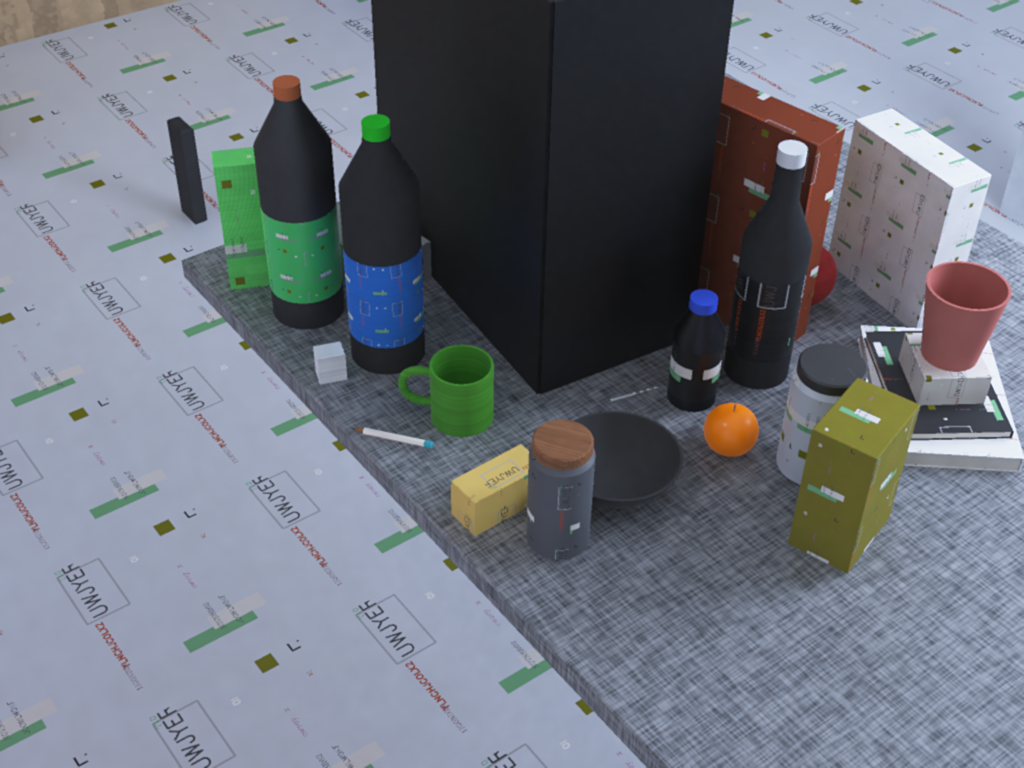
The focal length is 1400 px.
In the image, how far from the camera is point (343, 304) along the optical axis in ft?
5.631

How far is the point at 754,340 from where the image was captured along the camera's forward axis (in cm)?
157.7

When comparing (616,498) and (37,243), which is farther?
(37,243)

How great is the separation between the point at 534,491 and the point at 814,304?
561 mm

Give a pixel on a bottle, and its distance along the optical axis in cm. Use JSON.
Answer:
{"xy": [770, 280], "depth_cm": 152.0}

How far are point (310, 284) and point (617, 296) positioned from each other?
36.5cm

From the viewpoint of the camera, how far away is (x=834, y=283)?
1.714 metres

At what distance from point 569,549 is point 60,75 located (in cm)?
287.7

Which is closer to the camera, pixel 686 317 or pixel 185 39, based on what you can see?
pixel 686 317

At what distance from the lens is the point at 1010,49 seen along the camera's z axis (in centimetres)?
397.2

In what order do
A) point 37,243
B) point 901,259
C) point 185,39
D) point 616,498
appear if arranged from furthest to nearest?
1. point 185,39
2. point 37,243
3. point 901,259
4. point 616,498

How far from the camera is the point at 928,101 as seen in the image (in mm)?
3740

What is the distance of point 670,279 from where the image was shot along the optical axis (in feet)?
5.275

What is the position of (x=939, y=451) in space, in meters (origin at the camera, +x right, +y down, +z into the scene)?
(0.464, 0.073, 1.516)

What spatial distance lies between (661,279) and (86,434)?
150.6cm

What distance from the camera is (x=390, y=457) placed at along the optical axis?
1.526m

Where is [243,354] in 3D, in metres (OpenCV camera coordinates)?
(-0.557, -0.061, 2.898)

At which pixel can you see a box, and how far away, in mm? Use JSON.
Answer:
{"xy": [852, 473], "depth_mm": 1331}

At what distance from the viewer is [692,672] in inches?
51.68
